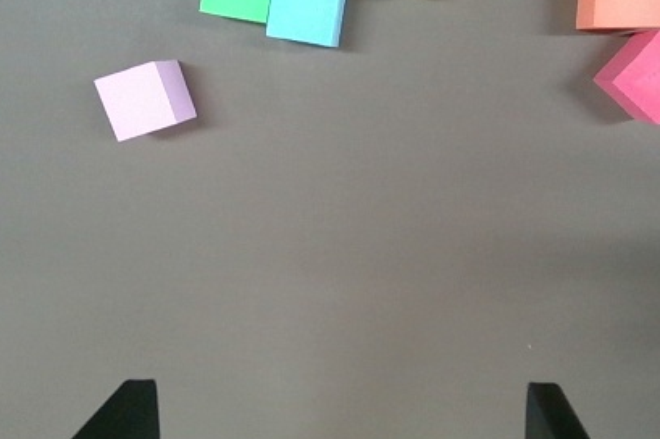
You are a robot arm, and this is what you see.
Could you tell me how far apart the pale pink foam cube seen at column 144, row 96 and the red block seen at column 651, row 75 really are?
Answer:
I'd say 45.5 centimetres.
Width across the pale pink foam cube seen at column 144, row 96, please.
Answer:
Roughly 7.4 centimetres.
